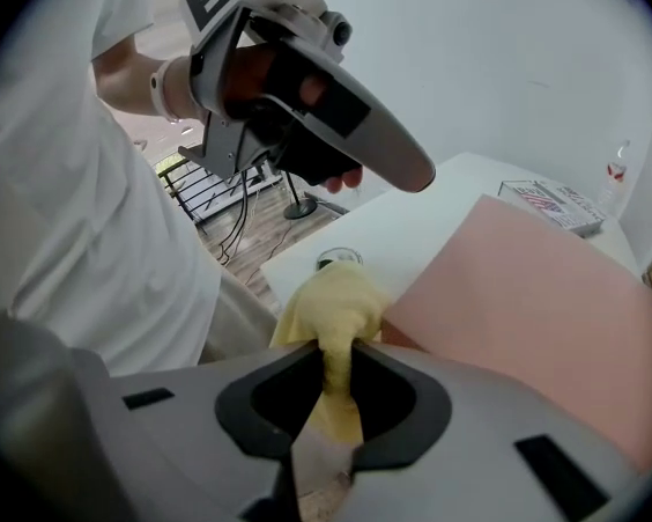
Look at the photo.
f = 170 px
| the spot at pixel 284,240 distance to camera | 171.4 centimeters |
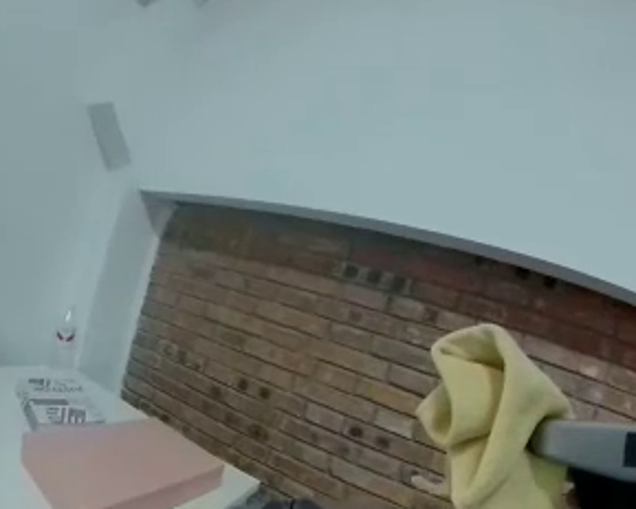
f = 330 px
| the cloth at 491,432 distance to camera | 17.7 centimeters |
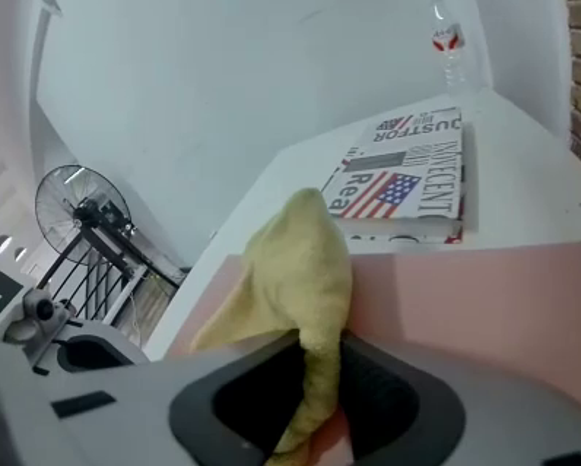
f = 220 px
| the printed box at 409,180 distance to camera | 20.5 centimeters |
